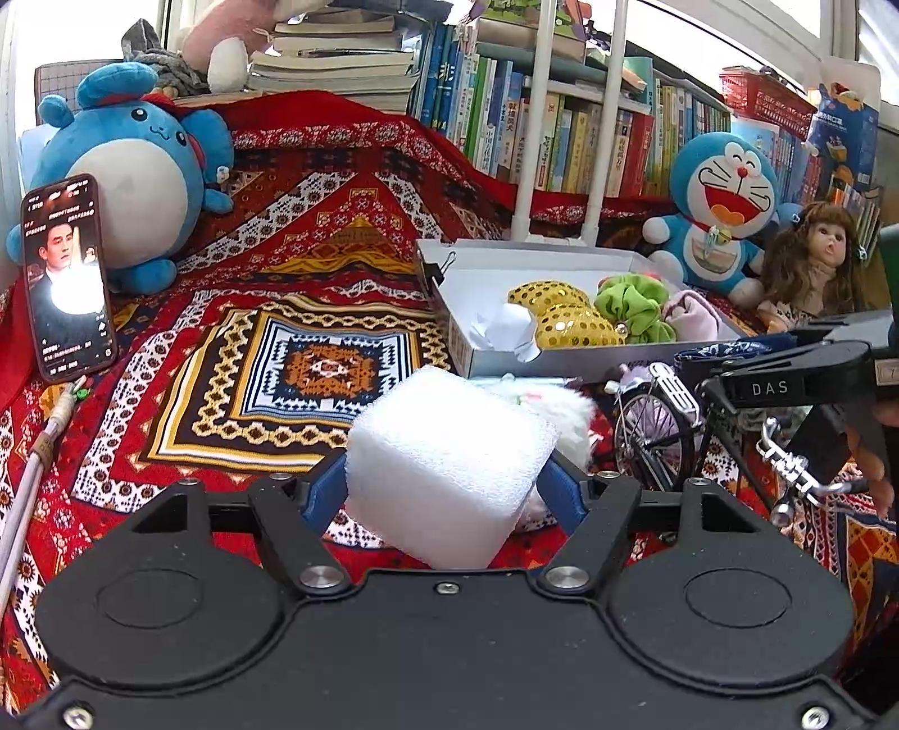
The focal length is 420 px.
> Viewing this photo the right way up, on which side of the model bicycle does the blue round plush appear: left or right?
left
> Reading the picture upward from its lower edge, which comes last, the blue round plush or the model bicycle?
the blue round plush
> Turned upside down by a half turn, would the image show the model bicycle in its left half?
yes
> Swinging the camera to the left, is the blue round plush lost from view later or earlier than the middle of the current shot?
later
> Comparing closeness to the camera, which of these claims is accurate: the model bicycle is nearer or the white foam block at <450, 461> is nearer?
the white foam block is nearer
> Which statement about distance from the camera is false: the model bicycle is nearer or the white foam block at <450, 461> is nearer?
the model bicycle is nearer
